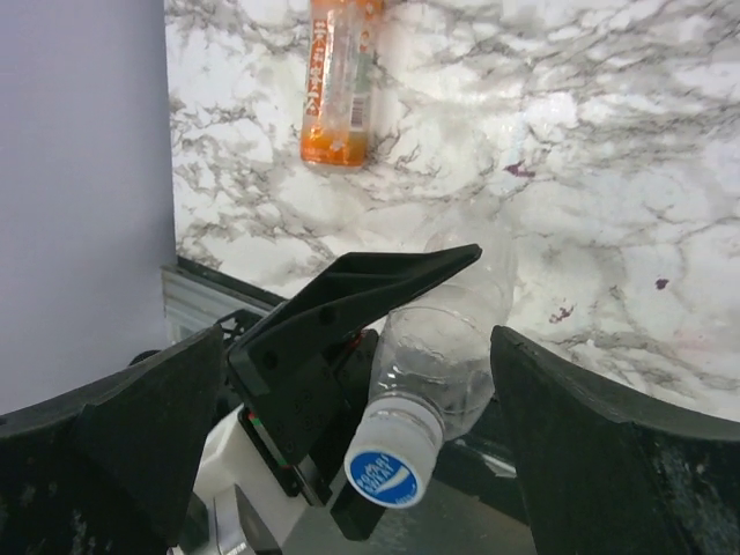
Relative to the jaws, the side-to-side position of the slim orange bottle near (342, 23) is 2.0 centimetres to the left.
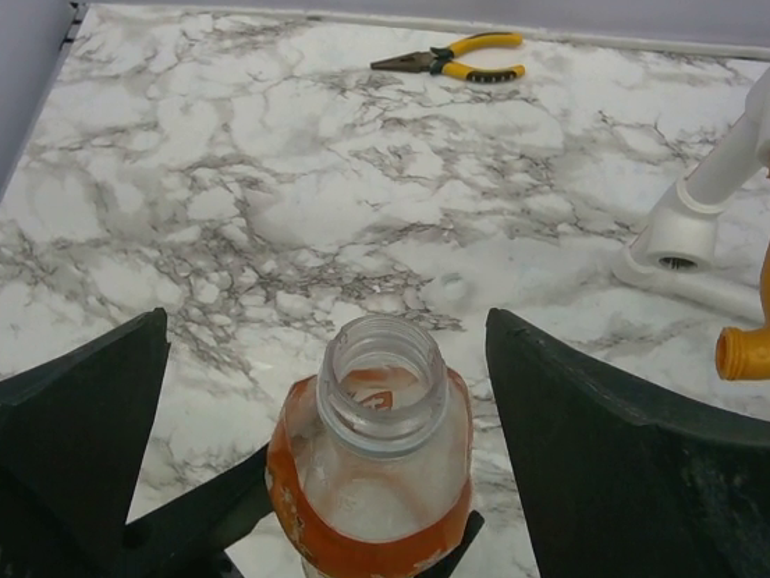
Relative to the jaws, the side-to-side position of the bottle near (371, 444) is 1.1 centimetres to the right.
